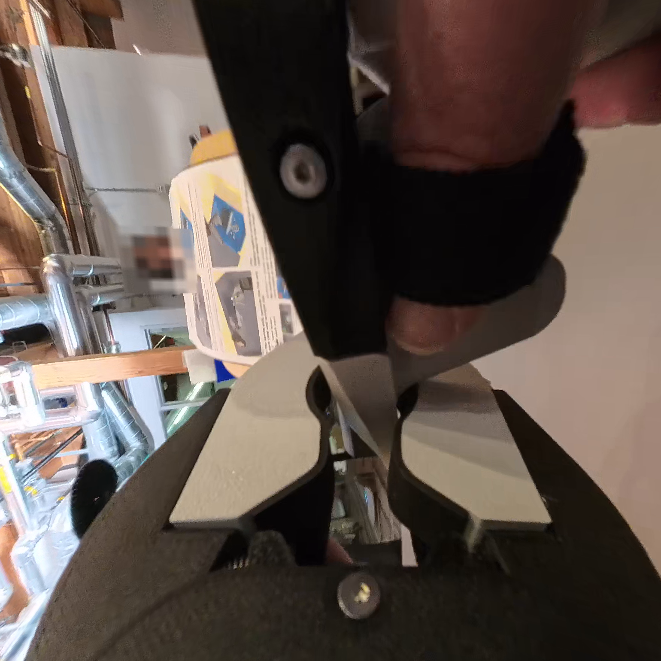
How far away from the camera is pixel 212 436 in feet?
0.262

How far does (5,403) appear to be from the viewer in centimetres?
256.4

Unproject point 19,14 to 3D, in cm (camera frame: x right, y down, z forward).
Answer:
(-254.5, -259.3, 334.8)

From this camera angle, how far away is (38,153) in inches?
144.53

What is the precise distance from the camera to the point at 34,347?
3198 mm

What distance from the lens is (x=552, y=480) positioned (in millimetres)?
63

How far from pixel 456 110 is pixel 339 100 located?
0.014m

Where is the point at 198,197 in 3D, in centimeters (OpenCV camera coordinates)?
(-18.3, -18.5, 52.8)

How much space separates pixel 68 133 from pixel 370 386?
5.269 metres

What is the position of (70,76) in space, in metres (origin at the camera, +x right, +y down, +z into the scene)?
(-2.672, -2.614, 4.108)

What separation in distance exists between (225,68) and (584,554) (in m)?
0.085

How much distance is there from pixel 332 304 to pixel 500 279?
28 millimetres

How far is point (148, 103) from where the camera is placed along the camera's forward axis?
4.236m

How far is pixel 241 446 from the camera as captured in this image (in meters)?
0.077

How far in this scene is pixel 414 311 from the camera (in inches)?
2.45

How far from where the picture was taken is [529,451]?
2.74 inches

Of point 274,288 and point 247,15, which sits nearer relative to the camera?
point 247,15

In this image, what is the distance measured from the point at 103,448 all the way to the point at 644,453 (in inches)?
161.32

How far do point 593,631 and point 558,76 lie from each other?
72 mm

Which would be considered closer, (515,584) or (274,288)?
(515,584)

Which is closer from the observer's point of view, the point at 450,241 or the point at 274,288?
the point at 450,241
